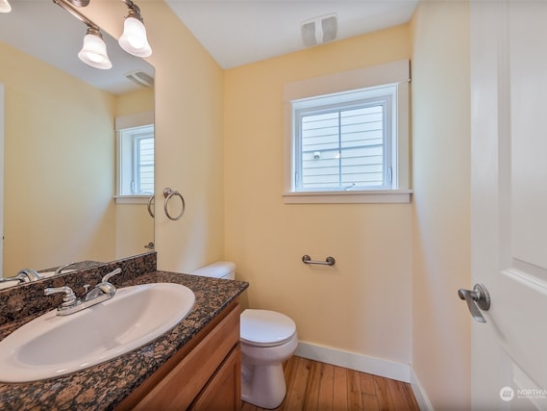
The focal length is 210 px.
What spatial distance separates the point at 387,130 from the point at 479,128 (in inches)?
39.5

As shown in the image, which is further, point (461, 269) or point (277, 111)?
point (277, 111)

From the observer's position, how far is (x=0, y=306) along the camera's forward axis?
1.88 ft

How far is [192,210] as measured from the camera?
56.5 inches

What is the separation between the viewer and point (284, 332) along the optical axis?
1275mm

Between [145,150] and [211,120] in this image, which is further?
[211,120]

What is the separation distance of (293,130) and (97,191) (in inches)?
51.3

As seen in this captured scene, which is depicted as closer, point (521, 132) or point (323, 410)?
point (521, 132)

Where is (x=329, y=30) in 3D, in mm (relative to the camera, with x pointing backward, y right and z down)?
(-1391, 351, -1125)

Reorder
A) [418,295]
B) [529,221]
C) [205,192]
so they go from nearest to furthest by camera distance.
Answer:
1. [529,221]
2. [418,295]
3. [205,192]

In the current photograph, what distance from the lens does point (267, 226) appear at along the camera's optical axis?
1692mm

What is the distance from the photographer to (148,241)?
3.62 feet

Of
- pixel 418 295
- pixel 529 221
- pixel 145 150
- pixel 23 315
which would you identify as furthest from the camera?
pixel 418 295

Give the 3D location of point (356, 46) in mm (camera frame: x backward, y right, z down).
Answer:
(-1483, 555, -1080)

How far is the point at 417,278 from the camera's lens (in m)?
1.32

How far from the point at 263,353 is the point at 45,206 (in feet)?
3.97

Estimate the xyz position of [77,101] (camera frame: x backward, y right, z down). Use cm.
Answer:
(-81, -79, -42)

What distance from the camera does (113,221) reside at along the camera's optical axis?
0.95 m

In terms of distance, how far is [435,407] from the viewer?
1.09 metres

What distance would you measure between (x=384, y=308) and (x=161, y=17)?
2251mm

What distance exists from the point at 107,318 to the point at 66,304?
0.13 m

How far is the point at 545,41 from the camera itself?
0.42 metres

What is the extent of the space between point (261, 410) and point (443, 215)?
1.41 m
